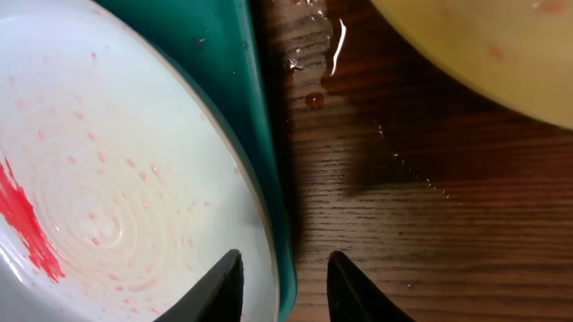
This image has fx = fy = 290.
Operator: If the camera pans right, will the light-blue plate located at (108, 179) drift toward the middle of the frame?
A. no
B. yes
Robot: A.
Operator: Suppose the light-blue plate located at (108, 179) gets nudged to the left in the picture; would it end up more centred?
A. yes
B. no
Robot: B.
